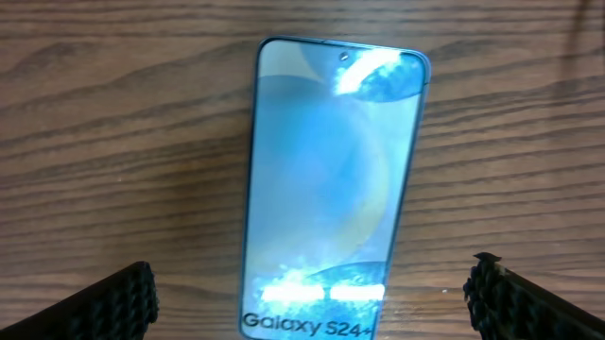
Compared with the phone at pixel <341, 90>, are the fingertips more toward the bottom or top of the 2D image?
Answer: bottom
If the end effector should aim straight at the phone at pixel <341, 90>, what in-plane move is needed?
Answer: 1.7cm right / 4.5cm up
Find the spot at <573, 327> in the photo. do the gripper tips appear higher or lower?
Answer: higher
